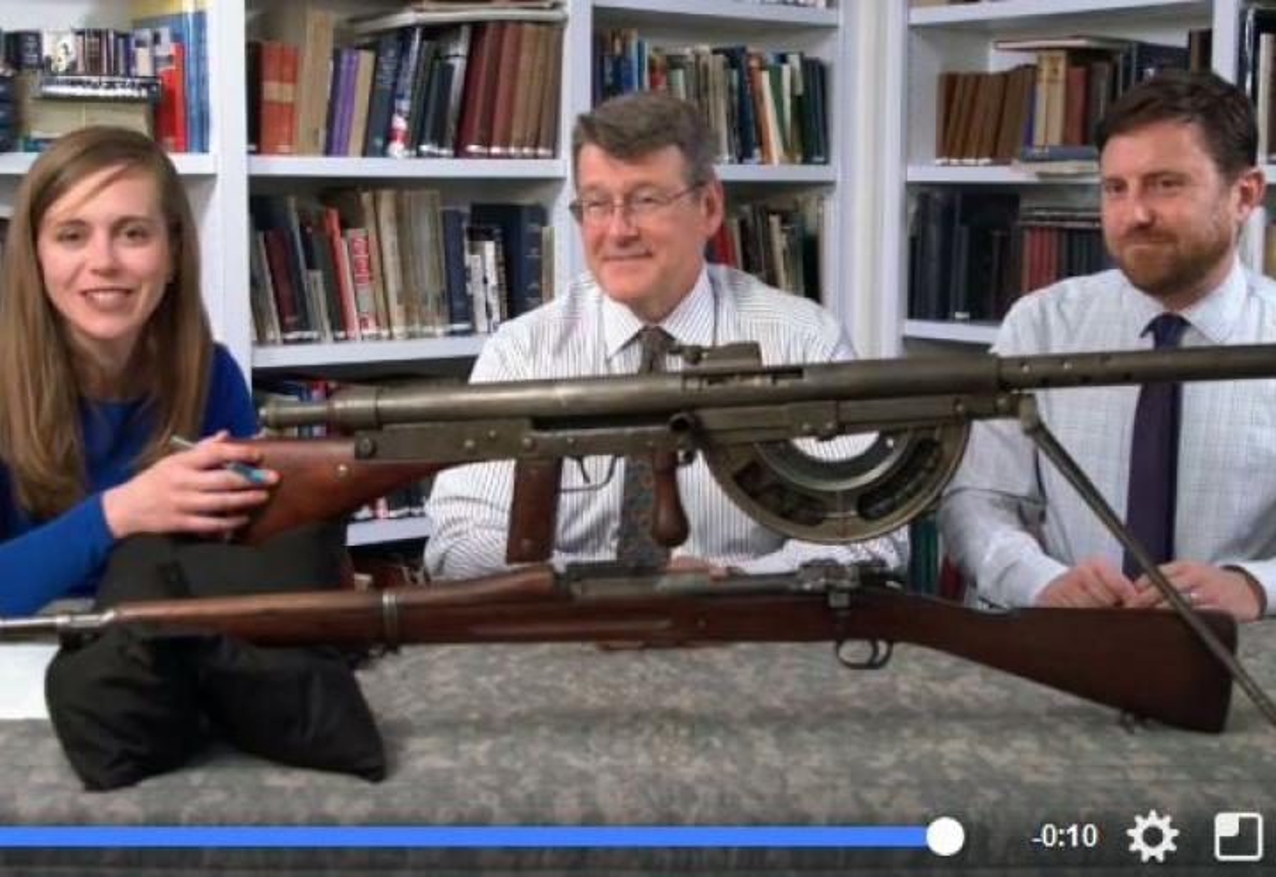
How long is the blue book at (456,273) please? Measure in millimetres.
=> 212mm
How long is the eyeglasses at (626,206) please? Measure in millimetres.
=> 157mm
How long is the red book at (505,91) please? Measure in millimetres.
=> 226mm
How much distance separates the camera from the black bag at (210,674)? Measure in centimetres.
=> 215.3cm
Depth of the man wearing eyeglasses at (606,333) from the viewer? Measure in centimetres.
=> 307.3cm
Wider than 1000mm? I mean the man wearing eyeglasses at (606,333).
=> Nope
